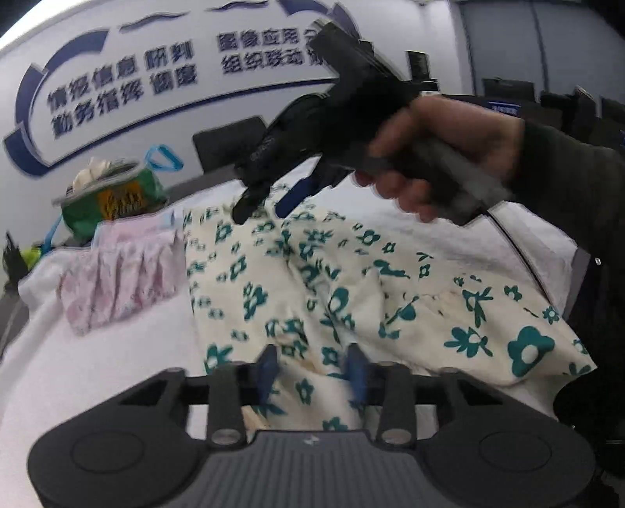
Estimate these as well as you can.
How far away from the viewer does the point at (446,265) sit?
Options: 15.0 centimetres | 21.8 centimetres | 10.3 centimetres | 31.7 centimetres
21.8 centimetres
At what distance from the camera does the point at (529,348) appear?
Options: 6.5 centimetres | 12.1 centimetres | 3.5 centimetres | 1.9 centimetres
12.1 centimetres
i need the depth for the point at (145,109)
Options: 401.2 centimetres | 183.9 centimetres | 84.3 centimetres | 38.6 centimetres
183.9 centimetres
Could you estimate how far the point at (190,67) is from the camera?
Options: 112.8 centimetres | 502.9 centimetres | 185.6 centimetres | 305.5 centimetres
185.6 centimetres
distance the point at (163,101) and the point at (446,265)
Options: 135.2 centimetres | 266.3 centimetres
266.3 centimetres
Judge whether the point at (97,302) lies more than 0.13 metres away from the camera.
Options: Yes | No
Yes
